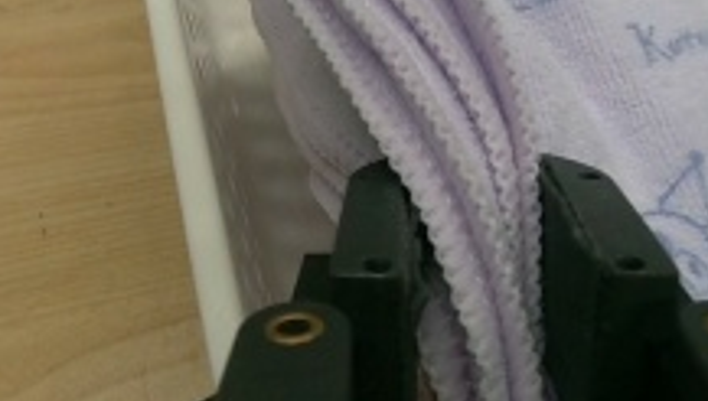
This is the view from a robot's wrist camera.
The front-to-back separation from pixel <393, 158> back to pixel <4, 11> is 158mm.
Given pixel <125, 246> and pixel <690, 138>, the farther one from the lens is pixel <125, 246>.
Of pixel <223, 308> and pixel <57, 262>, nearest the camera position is pixel <223, 308>.
